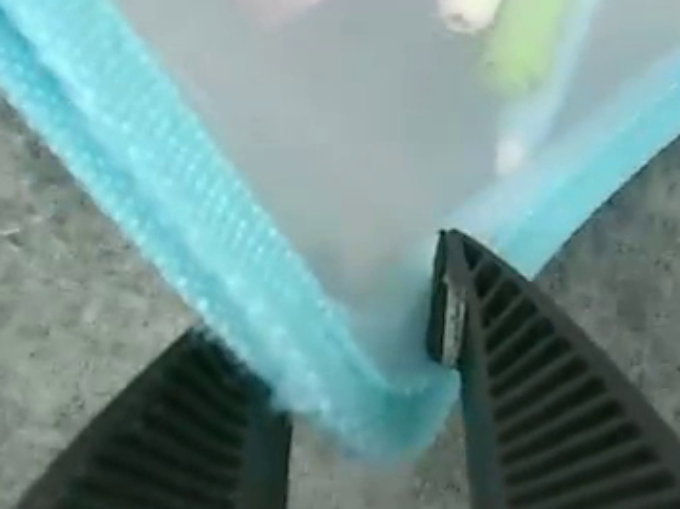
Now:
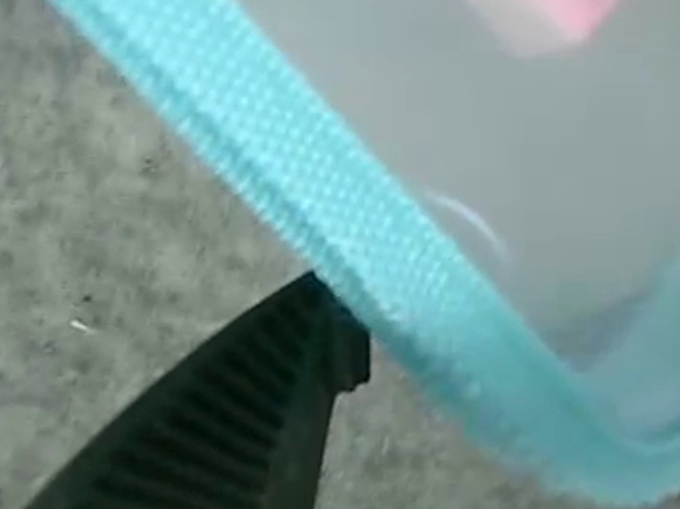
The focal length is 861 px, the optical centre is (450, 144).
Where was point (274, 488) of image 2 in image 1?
on the gripper
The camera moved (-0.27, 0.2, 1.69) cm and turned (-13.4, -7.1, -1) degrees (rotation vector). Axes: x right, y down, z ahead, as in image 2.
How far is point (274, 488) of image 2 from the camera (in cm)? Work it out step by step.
Match in image 1: it moves with the camera, so can't triangulate
Depth by eye ≈ 8.9 cm
